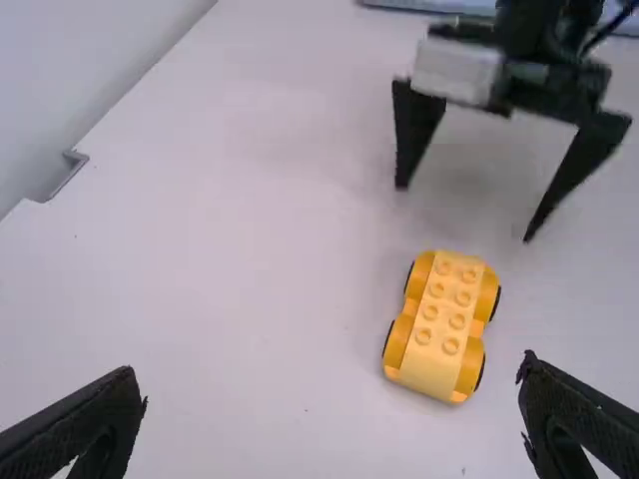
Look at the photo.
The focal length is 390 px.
Ranking the point at (166, 378) and the point at (561, 419) by depth, the farther comes out as the point at (166, 378).
The distance between the lens and the point at (114, 306) is 30 cm.
From the viewpoint of this photo, the point at (69, 417) is 7 cm away.
The 3D distance between the point at (561, 419) and the point at (69, 417) comes to 9 cm.
